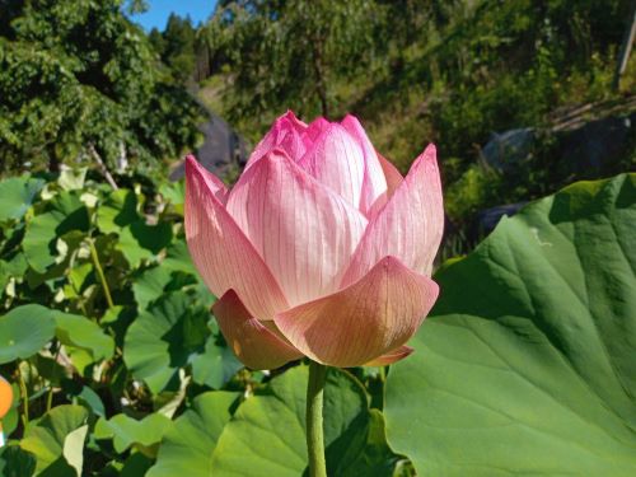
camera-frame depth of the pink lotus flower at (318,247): 50.5 centimeters.
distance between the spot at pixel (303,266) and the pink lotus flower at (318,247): 1.3 centimeters.
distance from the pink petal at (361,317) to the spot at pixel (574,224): 23.5 centimeters.
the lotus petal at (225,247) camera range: 50.8 centimeters.
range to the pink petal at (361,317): 49.3 centimeters.
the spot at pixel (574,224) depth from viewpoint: 66.3 centimeters.
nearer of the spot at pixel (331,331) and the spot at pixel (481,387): The spot at pixel (331,331).
